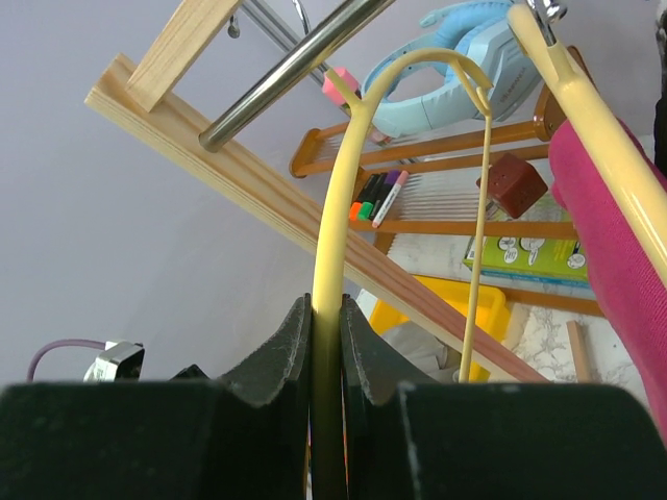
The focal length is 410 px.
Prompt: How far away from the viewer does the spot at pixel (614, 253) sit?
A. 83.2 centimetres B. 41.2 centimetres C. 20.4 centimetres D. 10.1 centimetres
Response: C.

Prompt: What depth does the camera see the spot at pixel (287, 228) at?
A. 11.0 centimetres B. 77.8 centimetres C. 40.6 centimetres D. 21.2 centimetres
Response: D.

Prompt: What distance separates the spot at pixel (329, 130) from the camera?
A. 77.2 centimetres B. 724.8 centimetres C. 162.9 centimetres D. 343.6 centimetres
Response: A.

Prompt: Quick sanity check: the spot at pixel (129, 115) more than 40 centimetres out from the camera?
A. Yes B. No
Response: B.

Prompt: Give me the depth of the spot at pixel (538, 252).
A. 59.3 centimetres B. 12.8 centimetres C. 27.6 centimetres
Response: A.

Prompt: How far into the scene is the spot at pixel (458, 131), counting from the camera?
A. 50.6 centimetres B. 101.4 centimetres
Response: A.

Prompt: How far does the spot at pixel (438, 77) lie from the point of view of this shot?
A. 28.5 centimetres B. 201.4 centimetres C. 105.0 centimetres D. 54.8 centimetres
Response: D.

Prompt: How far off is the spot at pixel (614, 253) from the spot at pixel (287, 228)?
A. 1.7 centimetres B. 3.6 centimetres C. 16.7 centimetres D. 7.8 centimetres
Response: C.

